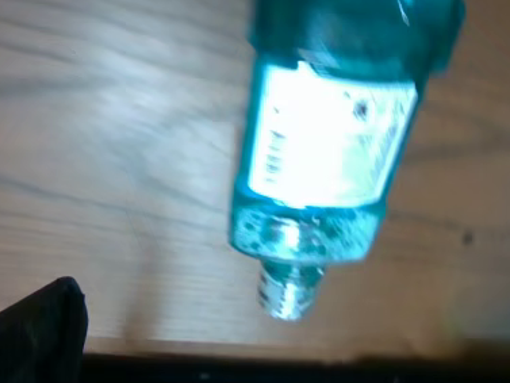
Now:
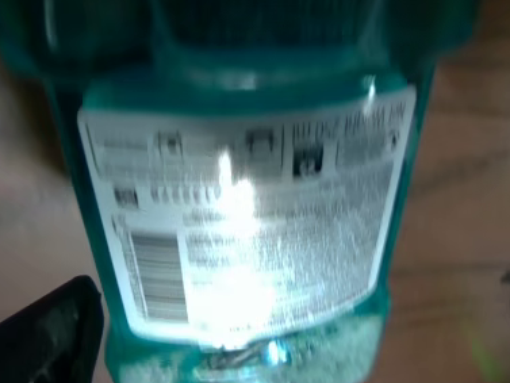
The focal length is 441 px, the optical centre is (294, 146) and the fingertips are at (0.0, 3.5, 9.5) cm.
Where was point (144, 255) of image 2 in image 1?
[271, 142]
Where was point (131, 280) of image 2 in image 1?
[260, 155]
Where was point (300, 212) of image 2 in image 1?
[352, 137]
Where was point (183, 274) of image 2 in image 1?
[285, 156]
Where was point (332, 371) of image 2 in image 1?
[346, 245]
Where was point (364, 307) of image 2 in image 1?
[370, 207]
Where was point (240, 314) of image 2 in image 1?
[307, 186]
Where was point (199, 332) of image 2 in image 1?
[283, 193]
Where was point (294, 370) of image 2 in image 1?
[326, 235]
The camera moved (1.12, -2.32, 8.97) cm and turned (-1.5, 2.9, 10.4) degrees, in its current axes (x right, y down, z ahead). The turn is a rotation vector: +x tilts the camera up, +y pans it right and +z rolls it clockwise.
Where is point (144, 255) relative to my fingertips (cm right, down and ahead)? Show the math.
Match in image 1: (271, 142)
Lens distortion: small
With the camera's turn undone = (271, 142) rotated by (1.5, -2.9, -10.4) degrees = (247, 137)
Shift in y = 137 - 255 = -118 px
Pixels from centre = 137 - 146 = -9 px
Depth = (focal length · move down - pixels from centre · move ahead) / shift = (441 · (-2.32) - (-9) · 8.97) / (-118) = (-1023.12 - (-80.73)) / (-118) = -942.39 / (-118) = 8.0 cm
Right of the camera = (x - centre x) · depth / focal length = (144 - 294) · 8.0 / 441 = -2.7 cm
Down from the camera = (y - centre y) · depth / focal length = (255 - 146) · 8.0 / 441 = 2.0 cm
Offset = (right, down, depth) - fingertips = (-2.7, 2.0, 8.0) - (0.0, 3.5, 9.5) = (-2.7, -1.5, -1.5) cm
Between the fingers? no
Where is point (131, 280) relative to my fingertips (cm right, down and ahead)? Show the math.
Match in image 1: (260, 155)
Lens distortion: small
With the camera's turn undone = (260, 155) rotated by (1.5, -2.9, -10.4) degrees = (239, 152)
Shift in y = 152 - 280 = -128 px
Pixels from centre = 152 - 146 = 6 px
Depth = (focal length · move down - pixels from centre · move ahead) / shift = (441 · (-2.32) - 6 · 8.97) / (-128) = (-1023.12 - 53.82) / (-128) = -1076.94 / (-128) = 8.4 cm
Right of the camera = (x - centre x) · depth / focal length = (131 - 294) · 8.4 / 441 = -3.1 cm
Down from the camera = (y - centre y) · depth / focal length = (280 - 146) · 8.4 / 441 = 2.6 cm
Offset = (right, down, depth) - fingertips = (-3.1, 2.6, 8.4) - (0.0, 3.5, 9.5) = (-3.1, -0.9, -1.1) cm
Between the fingers? maybe
